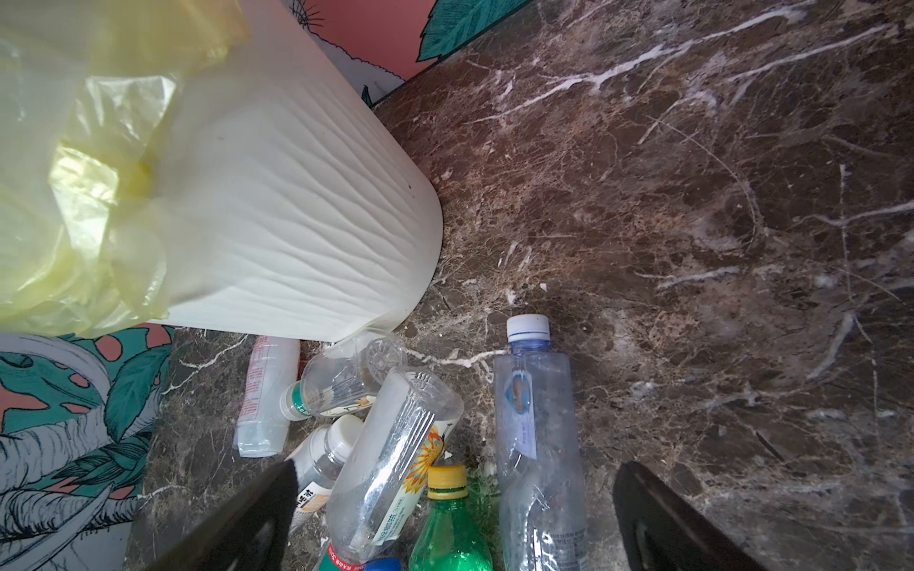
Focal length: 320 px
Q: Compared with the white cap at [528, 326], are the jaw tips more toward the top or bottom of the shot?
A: bottom
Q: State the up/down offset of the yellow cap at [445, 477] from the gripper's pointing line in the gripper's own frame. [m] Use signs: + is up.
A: -0.134
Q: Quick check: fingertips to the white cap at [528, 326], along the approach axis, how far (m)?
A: 0.140
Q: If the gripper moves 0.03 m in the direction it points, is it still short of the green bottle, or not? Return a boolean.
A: true
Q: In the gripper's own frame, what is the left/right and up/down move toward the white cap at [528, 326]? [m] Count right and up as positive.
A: (0.055, -0.038)
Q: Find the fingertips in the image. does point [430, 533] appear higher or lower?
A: lower
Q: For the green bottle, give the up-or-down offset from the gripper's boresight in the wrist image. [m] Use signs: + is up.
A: -0.159
